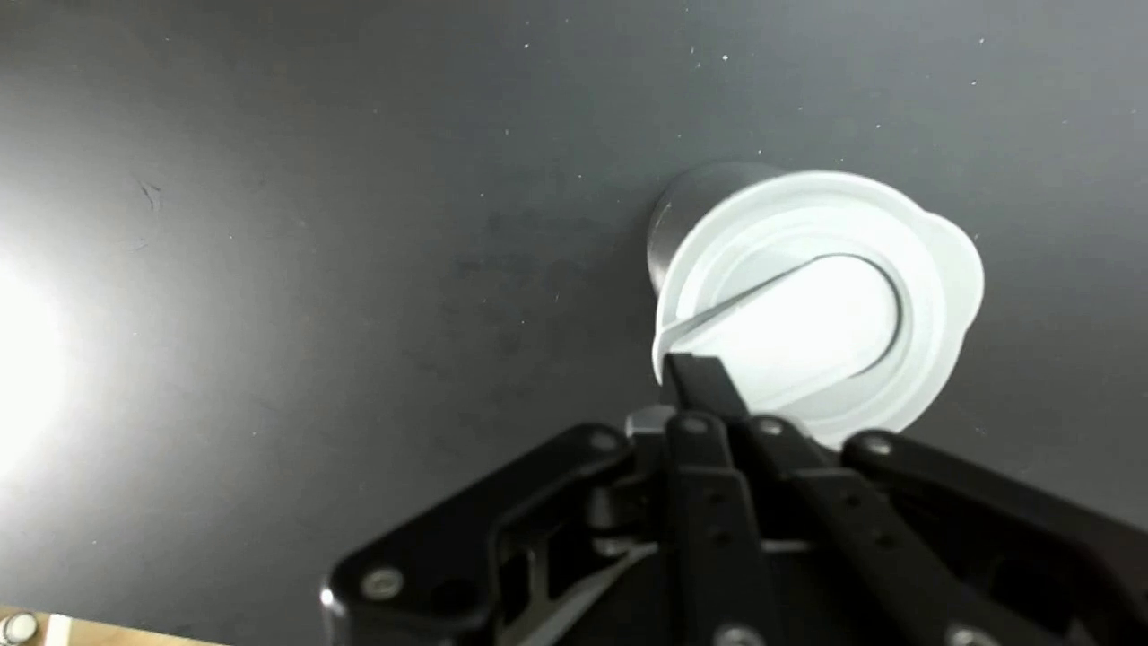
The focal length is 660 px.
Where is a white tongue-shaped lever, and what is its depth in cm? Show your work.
Location: (812, 328)
Edges: (765, 285), (819, 391)
Apparent size = √((819 − 765)² + (391 − 285)²) = 119 px
Actual size ≈ 3.5 cm
Depth = focal length × actual size / apparent size = 660 × 3.5 / 119 = 19.4 cm
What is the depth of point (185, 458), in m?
0.510
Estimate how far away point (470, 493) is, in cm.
10.5
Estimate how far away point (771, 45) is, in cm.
39.4
